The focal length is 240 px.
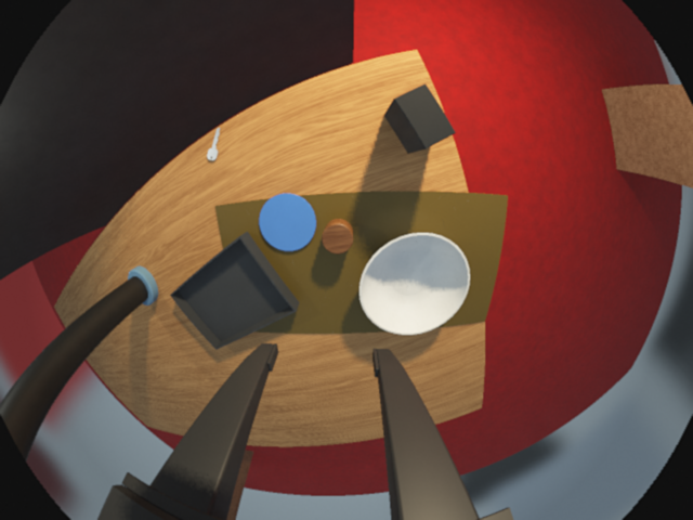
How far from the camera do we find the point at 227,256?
14.21 inches

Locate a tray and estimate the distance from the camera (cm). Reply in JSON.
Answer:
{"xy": [234, 294], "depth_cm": 38.8}

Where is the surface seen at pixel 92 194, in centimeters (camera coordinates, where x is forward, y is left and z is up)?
(54.3, 106.6, 27.5)

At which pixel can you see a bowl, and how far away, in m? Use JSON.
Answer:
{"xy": [414, 284], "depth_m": 0.371}

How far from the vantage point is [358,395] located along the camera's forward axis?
1.611 ft

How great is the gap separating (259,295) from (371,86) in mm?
377

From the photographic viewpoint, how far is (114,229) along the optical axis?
1.142ft

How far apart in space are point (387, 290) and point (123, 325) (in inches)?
29.28

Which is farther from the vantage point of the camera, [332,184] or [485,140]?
[485,140]

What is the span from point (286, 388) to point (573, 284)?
175.1 cm

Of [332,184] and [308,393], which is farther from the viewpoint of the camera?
[308,393]

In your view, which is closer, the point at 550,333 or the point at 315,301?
the point at 315,301

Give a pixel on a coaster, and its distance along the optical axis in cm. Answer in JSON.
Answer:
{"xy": [287, 221], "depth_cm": 33.7}

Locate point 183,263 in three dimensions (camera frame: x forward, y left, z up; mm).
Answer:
(374, 310, -7)

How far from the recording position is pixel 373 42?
66.2 cm

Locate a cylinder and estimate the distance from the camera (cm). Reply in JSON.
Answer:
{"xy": [338, 236], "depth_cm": 31.4}

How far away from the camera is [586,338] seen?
125.1 cm

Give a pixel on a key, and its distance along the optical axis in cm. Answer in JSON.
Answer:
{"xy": [213, 150], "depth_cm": 29.7}

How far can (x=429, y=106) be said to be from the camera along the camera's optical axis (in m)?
0.204

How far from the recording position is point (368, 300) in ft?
1.161

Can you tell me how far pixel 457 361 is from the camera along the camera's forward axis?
448mm

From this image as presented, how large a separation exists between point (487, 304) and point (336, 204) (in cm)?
33.5

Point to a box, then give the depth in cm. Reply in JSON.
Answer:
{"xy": [418, 119], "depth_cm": 21.1}
